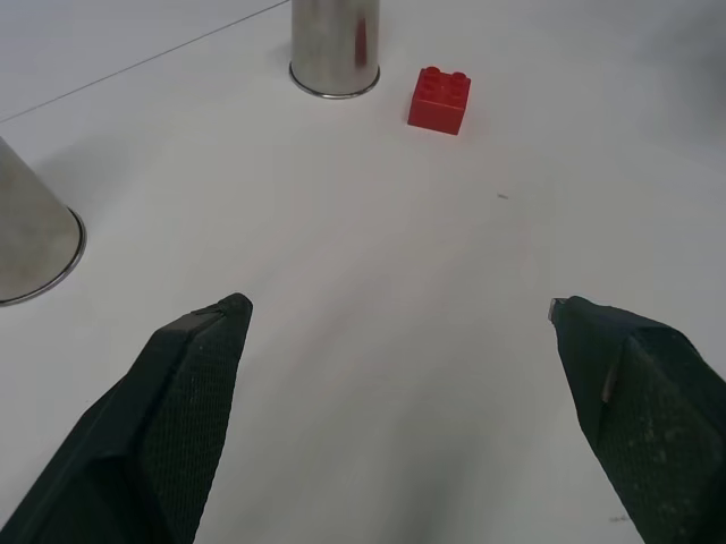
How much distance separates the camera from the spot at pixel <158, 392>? 6.3 centimeters.
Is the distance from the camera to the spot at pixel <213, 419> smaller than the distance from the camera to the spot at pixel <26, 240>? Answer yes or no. Yes.
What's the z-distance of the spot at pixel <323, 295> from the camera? 19.6 centimeters.
